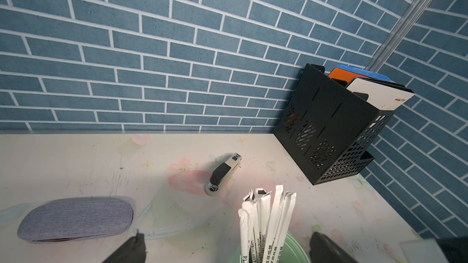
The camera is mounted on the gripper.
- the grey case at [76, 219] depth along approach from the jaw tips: 153 millimeters
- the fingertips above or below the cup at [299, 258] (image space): above
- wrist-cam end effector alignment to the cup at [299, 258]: right by 97 millimeters and down by 151 millimeters
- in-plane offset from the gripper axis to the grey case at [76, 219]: left by 263 millimeters and down by 170 millimeters
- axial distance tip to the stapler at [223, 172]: 289 millimeters
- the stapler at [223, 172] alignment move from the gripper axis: left by 9 millimeters and down by 180 millimeters
